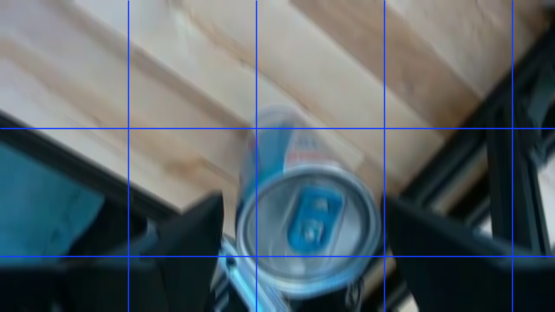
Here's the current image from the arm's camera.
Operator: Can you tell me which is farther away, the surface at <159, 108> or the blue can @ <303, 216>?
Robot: The surface at <159, 108>, by depth.
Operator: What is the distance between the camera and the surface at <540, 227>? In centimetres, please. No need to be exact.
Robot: 16 cm from the camera.
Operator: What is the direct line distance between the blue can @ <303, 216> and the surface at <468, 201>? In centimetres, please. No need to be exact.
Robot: Straight line: 22 cm.
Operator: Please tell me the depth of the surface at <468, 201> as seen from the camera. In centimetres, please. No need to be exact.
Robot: I'd say 25 cm.
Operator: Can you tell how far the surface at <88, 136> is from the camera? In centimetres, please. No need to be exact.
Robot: The surface at <88, 136> sits about 22 cm away.
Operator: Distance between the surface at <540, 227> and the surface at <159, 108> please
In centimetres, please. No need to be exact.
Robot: It's about 26 cm.
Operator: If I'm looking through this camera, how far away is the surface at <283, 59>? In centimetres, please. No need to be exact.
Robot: Close to 21 cm.
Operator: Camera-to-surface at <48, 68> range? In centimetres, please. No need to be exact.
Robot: Its depth is about 20 cm.
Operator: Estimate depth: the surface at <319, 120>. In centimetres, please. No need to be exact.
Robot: Somewhere near 23 cm.
